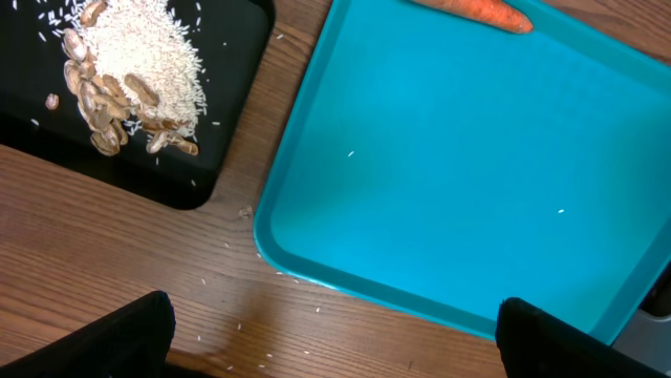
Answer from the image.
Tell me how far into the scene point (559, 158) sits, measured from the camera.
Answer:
32.6 cm
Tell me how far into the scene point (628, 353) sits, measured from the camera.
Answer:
38.8 cm
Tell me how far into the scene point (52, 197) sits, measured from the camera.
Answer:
31.0 cm
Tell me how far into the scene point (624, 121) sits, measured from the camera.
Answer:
32.0 cm
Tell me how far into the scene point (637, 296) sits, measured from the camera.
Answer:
36.1 cm
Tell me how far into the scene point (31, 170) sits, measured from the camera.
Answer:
30.2 cm
